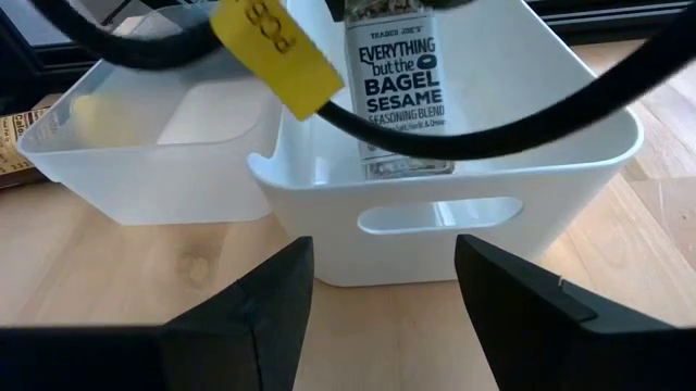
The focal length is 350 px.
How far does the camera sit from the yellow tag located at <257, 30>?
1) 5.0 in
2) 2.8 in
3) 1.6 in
2
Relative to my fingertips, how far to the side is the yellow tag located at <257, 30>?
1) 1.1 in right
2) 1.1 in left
2
